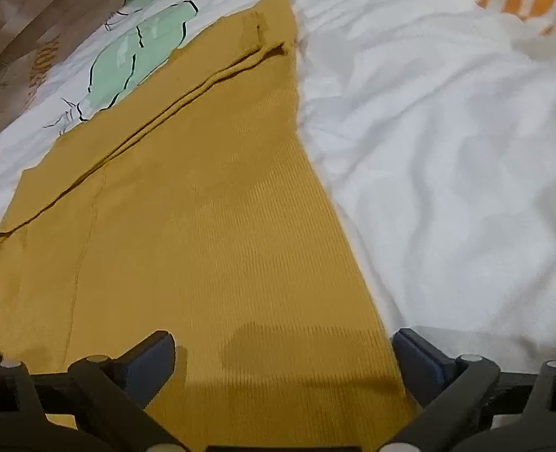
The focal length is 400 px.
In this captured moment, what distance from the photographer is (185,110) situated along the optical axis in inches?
11.97

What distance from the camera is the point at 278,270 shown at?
0.16 m

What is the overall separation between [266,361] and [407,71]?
0.560 feet

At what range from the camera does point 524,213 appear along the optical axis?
0.408ft

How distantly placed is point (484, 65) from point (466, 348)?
0.487ft

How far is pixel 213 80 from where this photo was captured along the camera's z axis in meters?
0.30

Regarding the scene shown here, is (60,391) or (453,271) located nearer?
(60,391)

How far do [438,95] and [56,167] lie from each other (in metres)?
0.40

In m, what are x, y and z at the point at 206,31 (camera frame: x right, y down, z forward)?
(-0.078, -0.211, 0.390)

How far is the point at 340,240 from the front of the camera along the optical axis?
154 mm

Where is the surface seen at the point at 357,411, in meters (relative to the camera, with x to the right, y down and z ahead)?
(0.025, 0.059, 0.116)

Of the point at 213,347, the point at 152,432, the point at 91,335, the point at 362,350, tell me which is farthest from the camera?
the point at 91,335

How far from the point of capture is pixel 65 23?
1023 millimetres

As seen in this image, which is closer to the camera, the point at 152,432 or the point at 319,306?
the point at 152,432

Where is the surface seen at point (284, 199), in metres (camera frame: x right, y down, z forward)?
(0.003, -0.012, 0.178)

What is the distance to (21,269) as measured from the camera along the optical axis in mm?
313

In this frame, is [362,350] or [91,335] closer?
[362,350]

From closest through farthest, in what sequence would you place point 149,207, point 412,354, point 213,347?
point 412,354
point 213,347
point 149,207

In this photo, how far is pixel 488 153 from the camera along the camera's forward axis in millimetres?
145

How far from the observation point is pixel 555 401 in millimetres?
68

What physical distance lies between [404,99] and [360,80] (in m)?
0.04

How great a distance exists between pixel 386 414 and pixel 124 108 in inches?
14.97
